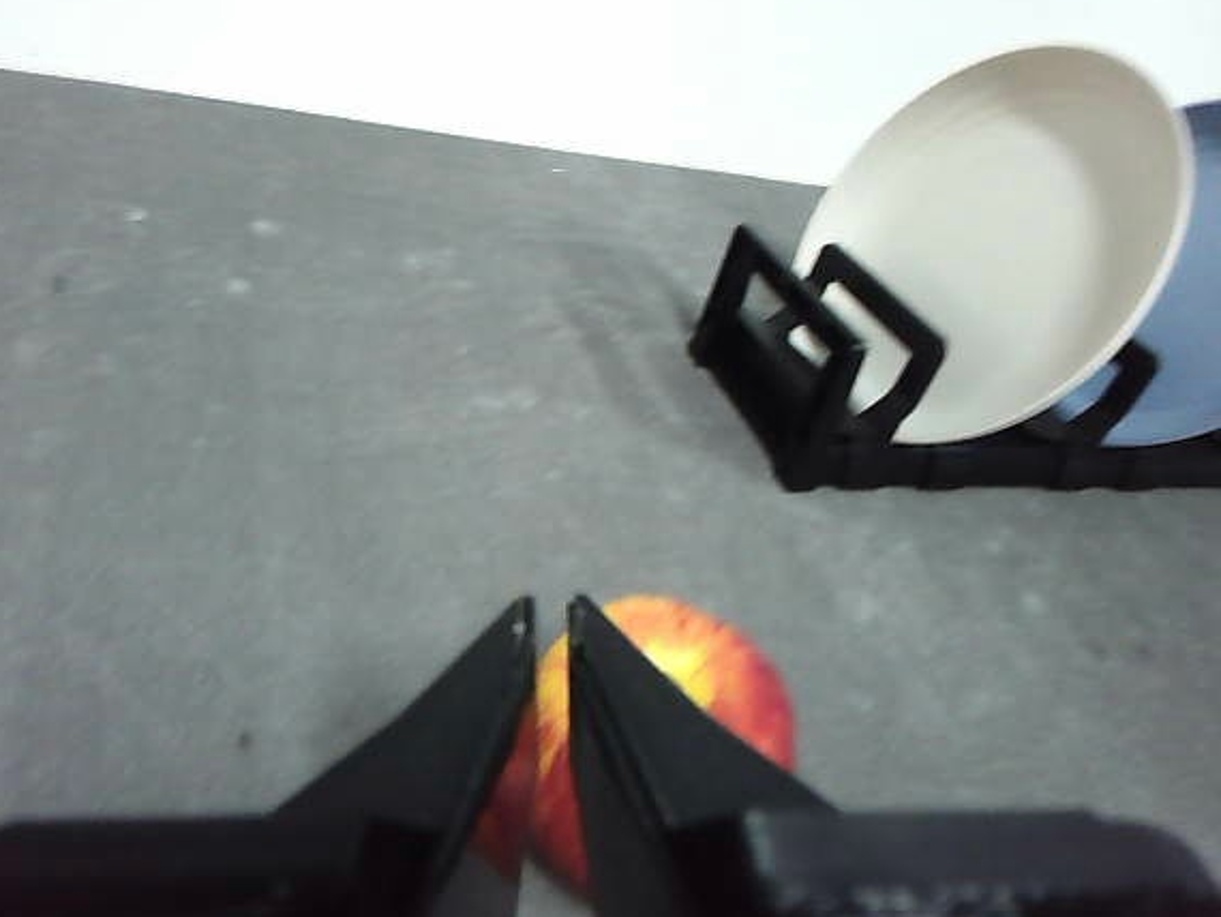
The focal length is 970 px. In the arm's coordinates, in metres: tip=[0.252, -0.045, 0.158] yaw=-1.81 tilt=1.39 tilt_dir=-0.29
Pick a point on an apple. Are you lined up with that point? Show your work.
Apple: pixel (731, 682)
Spot straight below the gripper: below the picture
Offset right in the picture ≈ 0.068 m
Offset up in the picture ≈ 0.093 m
Picture right, in the arm's axes = (cos(yaw), sin(yaw)) = (cos(-1.81), sin(-1.81)) = (-0.237, -0.972)
Picture up, in the arm's axes = (-sin(yaw), cos(yaw)) = (0.972, -0.237)
Move = offset right × picture right + offset up × picture up = 0.068 × (-0.237, -0.972) + 0.093 × (0.972, -0.237) = (0.074, -0.088) m
Target = tip + move = (0.252, -0.045) + (0.074, -0.088) = (0.326, -0.133) m
Length of the move = √(0.074² + (-0.088)²) = 0.115 m
Lined up (within 0.02 m)? 0.115 ≥ 0.02, so no
